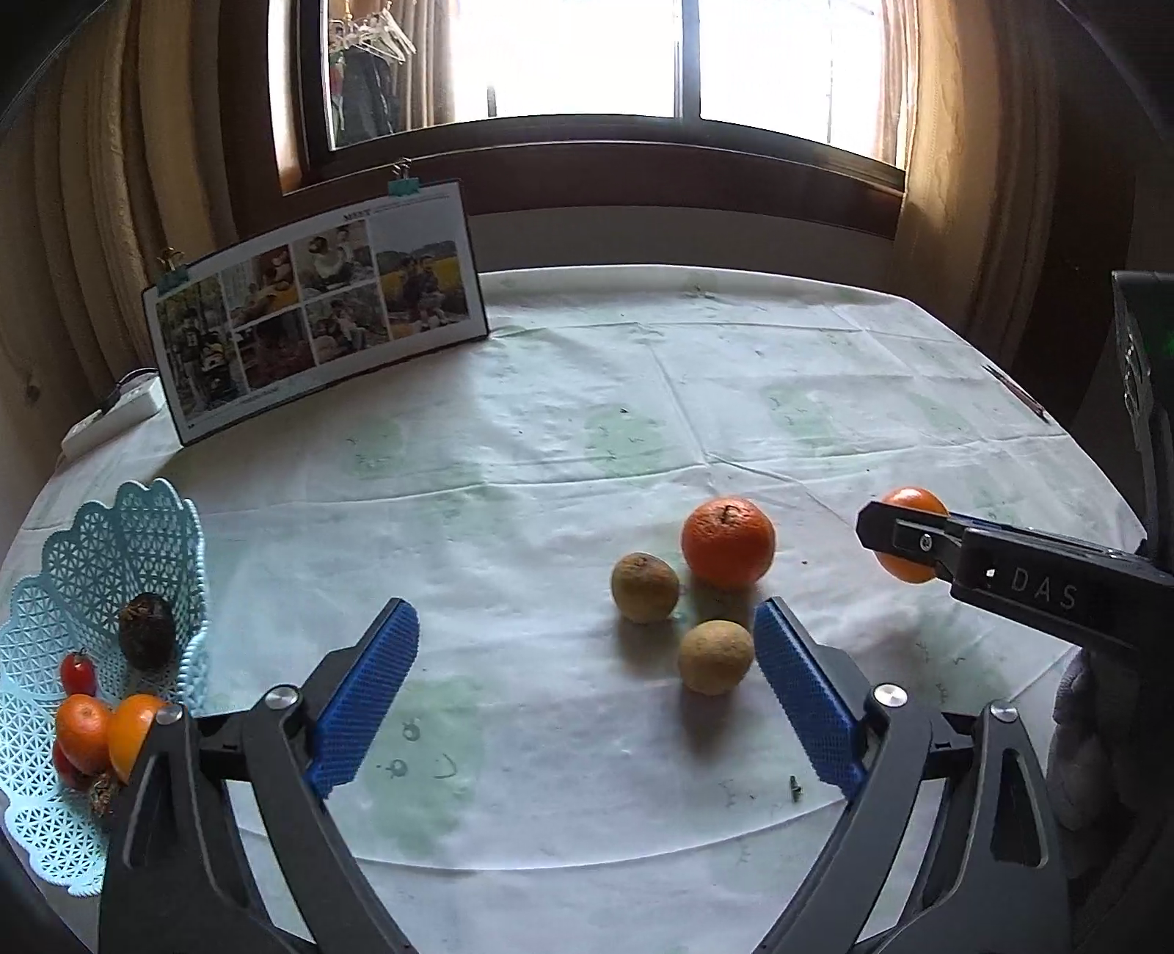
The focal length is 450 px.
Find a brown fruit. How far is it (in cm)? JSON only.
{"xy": [646, 588], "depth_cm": 16.1}
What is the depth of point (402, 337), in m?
0.334
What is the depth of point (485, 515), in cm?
21.4
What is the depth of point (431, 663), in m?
0.156
